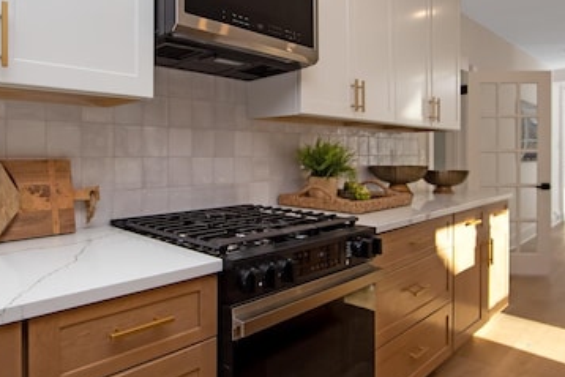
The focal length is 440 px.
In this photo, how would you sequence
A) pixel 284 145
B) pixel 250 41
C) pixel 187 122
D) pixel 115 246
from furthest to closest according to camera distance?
pixel 284 145 > pixel 187 122 > pixel 250 41 > pixel 115 246

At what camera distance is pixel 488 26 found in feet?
16.1

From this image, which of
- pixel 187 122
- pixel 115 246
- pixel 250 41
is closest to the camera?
pixel 115 246

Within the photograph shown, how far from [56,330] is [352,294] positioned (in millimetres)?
1045

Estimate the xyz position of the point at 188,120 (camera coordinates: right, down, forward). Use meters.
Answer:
(-0.41, -0.29, 1.83)

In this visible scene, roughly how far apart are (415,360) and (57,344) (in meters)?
1.78

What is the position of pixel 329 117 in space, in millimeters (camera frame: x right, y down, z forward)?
(202, -340, 2105)

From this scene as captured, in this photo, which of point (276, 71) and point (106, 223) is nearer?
point (106, 223)

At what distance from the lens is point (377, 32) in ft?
7.77

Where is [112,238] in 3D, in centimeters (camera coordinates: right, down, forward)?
(-55, 16, 136)

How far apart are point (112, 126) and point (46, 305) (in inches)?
35.2

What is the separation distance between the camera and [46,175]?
134cm

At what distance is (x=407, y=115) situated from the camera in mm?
2704

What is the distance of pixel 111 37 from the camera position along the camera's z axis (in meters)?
1.17

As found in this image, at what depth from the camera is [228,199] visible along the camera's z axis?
2041 millimetres

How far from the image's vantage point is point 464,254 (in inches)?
109

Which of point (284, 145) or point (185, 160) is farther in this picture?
point (284, 145)

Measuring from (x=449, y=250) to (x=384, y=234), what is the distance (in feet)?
2.56

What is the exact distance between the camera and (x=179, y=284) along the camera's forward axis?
1.08m

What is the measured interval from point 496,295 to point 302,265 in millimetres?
2381

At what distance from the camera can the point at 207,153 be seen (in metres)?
1.93

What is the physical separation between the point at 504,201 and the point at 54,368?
10.7 ft

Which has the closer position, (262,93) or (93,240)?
(93,240)
